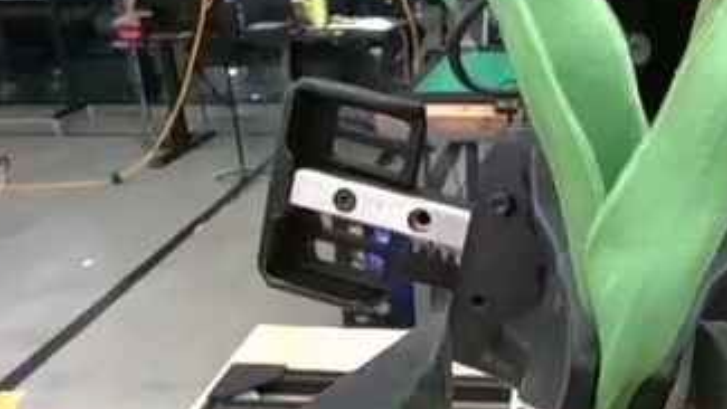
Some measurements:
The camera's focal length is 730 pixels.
<question>What's the distance to the point at x=367, y=21 from the camera position (m)?</question>
<answer>4.47</answer>
<question>How far do you reckon the point at x=388, y=23 is from the point at x=229, y=334 (m)?</question>
<answer>2.40</answer>
<question>In terms of depth, which comes first from the camera: the point at x=229, y=334 or the point at x=238, y=224?</question>
<answer>point at x=229, y=334</answer>
